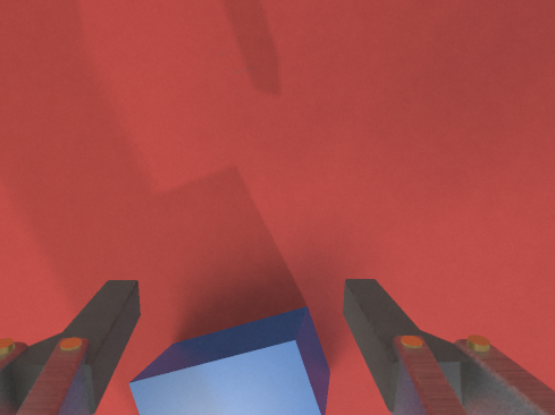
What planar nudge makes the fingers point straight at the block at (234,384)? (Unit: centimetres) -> left by 0.3 cm / down by 4.3 cm
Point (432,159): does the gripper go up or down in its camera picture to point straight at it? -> up
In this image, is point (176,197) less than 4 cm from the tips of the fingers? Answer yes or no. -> no
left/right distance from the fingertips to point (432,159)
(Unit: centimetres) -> right by 8.0 cm
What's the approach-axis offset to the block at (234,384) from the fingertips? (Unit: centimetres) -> 1.5 cm
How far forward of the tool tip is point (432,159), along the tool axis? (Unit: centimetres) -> 5.4 cm
